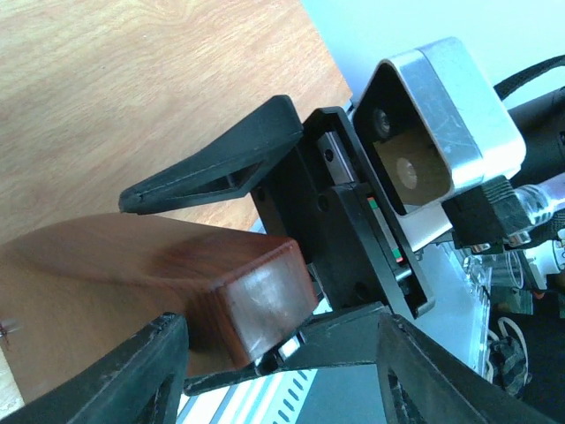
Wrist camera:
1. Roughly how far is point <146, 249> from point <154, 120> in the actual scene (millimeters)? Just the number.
209
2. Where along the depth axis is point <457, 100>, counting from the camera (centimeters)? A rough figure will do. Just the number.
9
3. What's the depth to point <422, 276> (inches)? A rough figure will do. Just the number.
6
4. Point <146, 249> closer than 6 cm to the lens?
nope
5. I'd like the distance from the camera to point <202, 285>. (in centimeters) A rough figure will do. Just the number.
9
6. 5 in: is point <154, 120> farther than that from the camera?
yep
